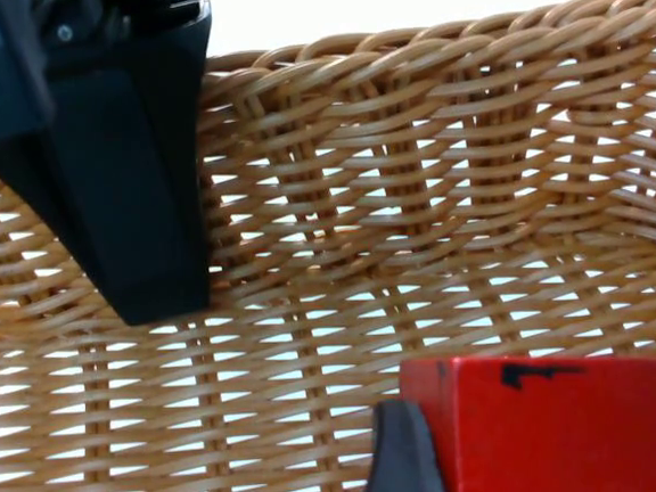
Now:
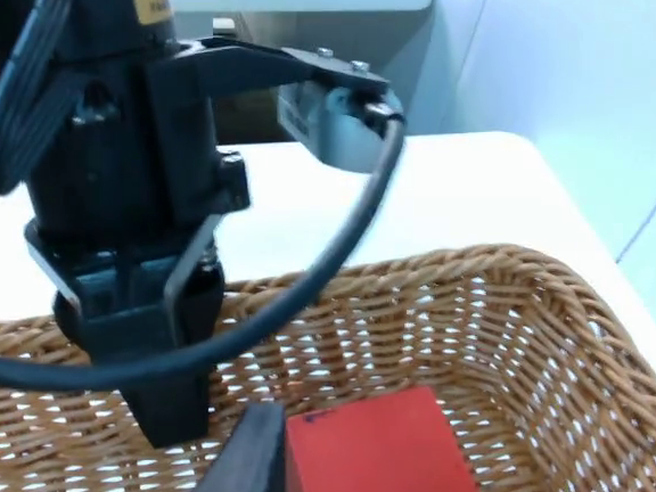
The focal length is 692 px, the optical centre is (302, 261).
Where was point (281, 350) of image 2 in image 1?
[324, 172]
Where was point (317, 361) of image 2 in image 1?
[382, 192]
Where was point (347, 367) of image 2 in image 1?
[431, 203]
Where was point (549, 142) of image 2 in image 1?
out of view
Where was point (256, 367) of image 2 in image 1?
[284, 200]
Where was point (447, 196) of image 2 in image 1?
hidden
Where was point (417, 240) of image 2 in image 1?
hidden
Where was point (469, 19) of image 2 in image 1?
out of view
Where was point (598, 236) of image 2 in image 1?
out of view
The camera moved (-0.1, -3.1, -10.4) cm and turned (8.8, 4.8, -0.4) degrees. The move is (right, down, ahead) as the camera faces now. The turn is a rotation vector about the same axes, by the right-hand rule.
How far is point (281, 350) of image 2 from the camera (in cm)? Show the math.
Same point in image 1: (324, 172)
Lens distortion: small
Corrected for the turn = (324, 172) rotated by (-8.8, -4.8, 0.4) degrees = (266, 279)
Disparity in y = 279 - 350 = -71 px
Pixels from centre = 279 - 261 = 18 px
Depth = (focal length * move down - pixels from centre * move ahead) / disparity = (692 * (-3.1) - 18 * (-10.4)) / (-71) = (-2145.2 - (-187.2)) / (-71) = -1958 / (-71) = 27.6 cm
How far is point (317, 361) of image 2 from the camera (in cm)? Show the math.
Same point in image 1: (382, 192)
Lens distortion: small
Corrected for the turn = (382, 192) rotated by (-8.8, -4.8, 0.4) degrees = (324, 299)
Disparity in y = 299 - 361 = -62 px
Pixels from centre = 299 - 261 = 38 px
Depth = (focal length * move down - pixels from centre * move ahead) / disparity = (692 * (-3.1) - 38 * (-10.4)) / (-62) = (-2145.2 - (-395.2)) / (-62) = -1750 / (-62) = 28.2 cm
